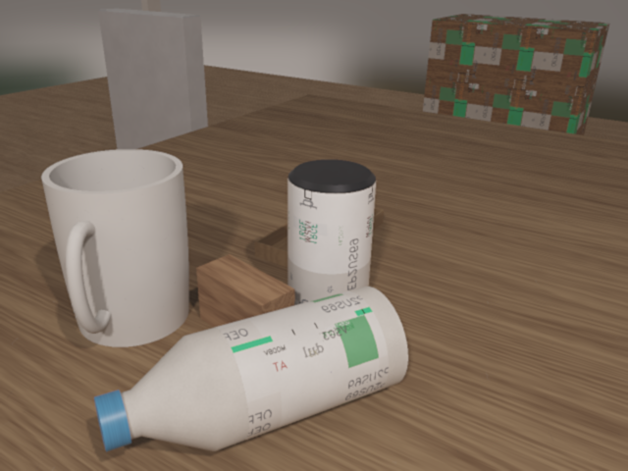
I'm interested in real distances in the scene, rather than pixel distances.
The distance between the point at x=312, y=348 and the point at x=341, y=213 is 11.2cm.
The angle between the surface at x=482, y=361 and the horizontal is 0 deg.
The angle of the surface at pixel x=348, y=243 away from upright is 0 deg.
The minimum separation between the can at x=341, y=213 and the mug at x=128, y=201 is 7.8cm.
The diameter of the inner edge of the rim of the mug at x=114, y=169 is 8.7cm.
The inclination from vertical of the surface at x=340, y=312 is 78 deg.
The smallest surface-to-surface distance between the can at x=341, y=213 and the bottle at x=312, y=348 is 2.3cm.
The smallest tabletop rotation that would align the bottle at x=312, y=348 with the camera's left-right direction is 28 deg.
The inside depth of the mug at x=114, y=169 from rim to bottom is 12.1cm.
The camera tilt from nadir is 64 deg.
